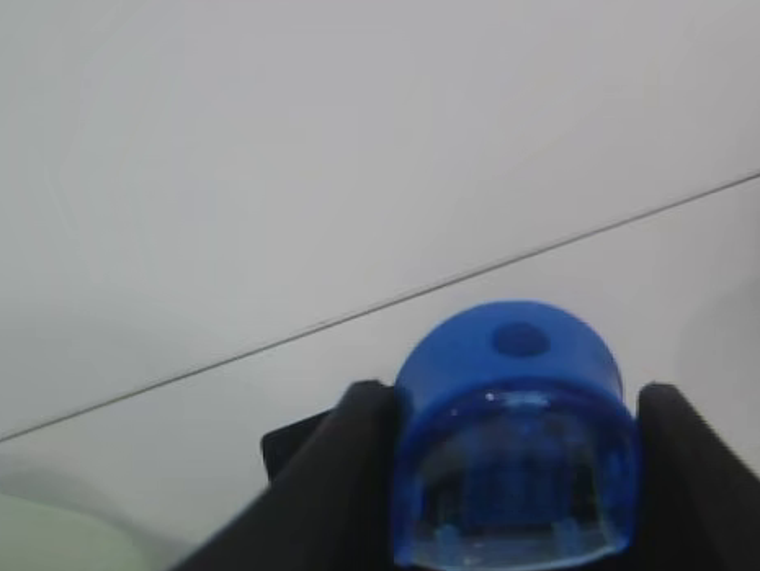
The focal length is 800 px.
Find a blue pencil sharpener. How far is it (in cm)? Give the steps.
Location: (518, 447)
Edges: (401, 437), (636, 437)
Size in the image = 636 - 401 = 235 px
Real size ≈ 3.1 cm
Depth = focal length * real size / size in the image = 800 * 3.1 / 235 = 10.6 cm
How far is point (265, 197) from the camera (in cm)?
33.5
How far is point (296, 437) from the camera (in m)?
0.174
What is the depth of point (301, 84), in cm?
36.8
